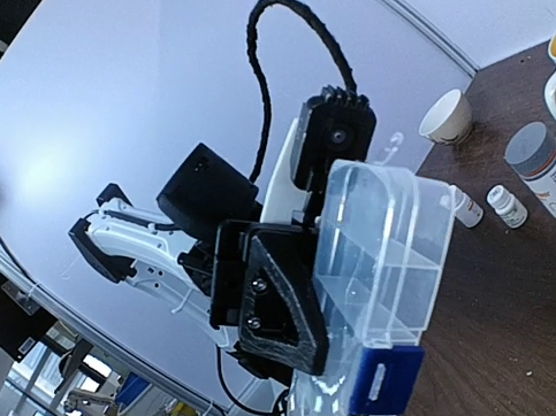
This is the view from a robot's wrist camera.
> Pixel (x=76, y=323) and pixel (x=131, y=209): which of them is farther from the lens?
That would be pixel (x=76, y=323).
> Pixel (x=301, y=237) and pixel (x=311, y=2): which of them is farther from the lens?
That would be pixel (x=311, y=2).
> Pixel (x=301, y=195) and pixel (x=421, y=153): which of them is farther from the lens?
That would be pixel (x=421, y=153).
> In this picture, how far from the camera is pixel (x=342, y=374) in cm?
Pixel (x=342, y=374) sits about 12.1cm away.
> how far away is pixel (x=301, y=237) from pixel (x=76, y=323)
Report lengths in cm.
It's about 74.8cm.
